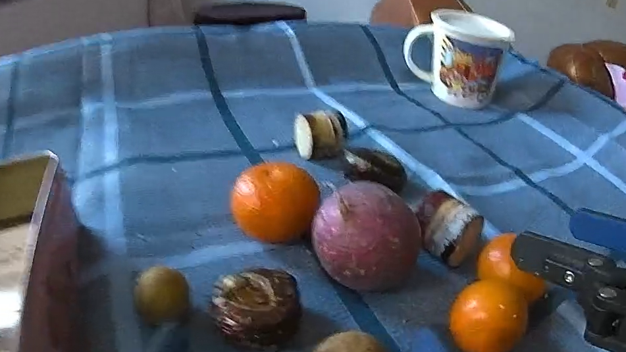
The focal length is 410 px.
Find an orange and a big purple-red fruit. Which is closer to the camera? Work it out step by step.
Orange: at (274, 201), depth ≈ 20.4 cm
Big purple-red fruit: at (365, 236), depth ≈ 16.9 cm
Depths: 16.9 < 20.4
Closer: big purple-red fruit
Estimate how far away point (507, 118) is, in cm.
40.1
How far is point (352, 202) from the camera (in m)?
0.18
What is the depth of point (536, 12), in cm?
203.0
